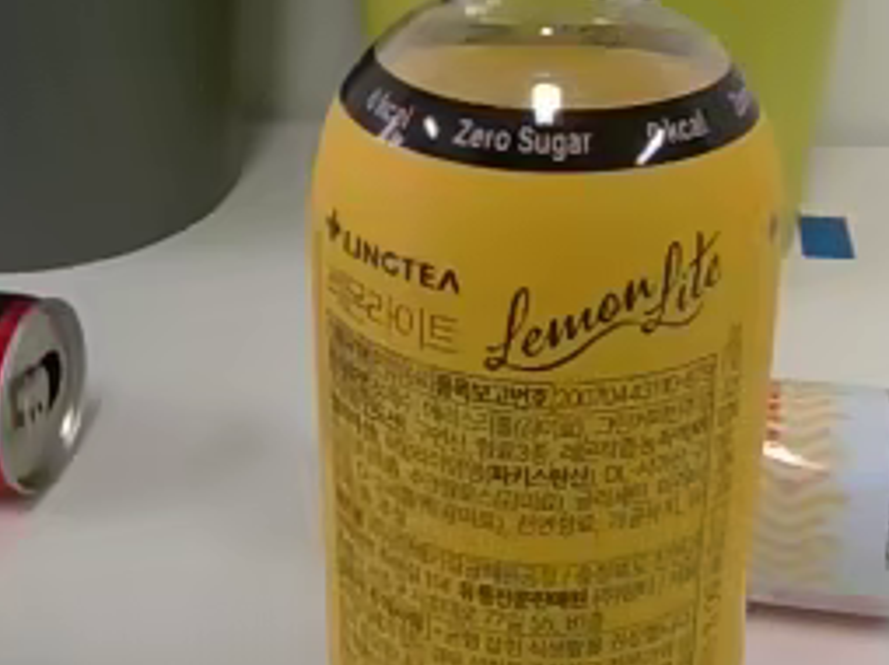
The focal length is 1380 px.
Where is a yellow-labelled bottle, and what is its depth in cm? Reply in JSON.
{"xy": [544, 260], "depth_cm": 15.6}
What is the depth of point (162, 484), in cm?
38.0
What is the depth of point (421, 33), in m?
0.17
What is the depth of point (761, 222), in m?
0.17
